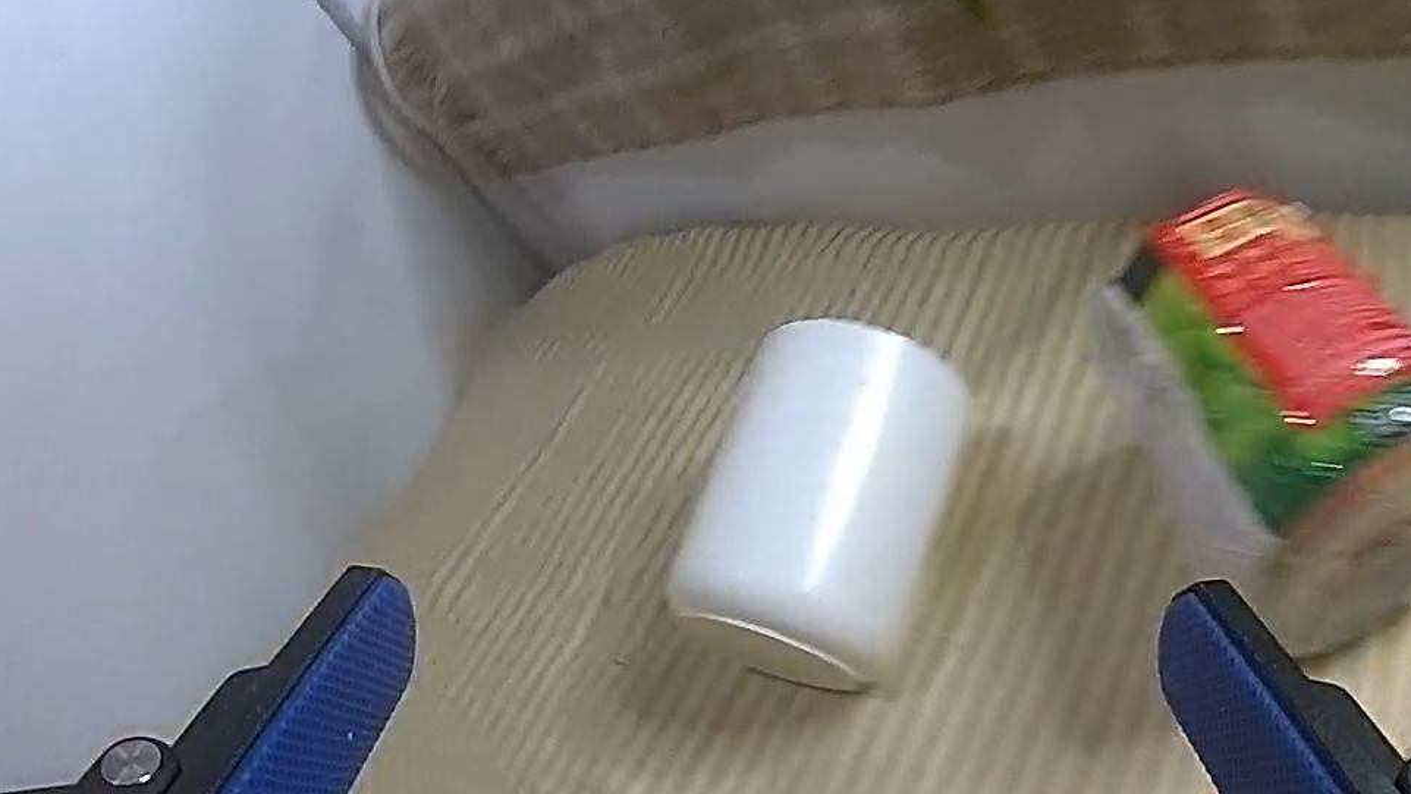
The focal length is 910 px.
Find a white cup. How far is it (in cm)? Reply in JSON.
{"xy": [800, 565], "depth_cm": 24.0}
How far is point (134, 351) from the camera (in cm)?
38.9
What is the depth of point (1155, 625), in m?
0.23
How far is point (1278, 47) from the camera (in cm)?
27.2
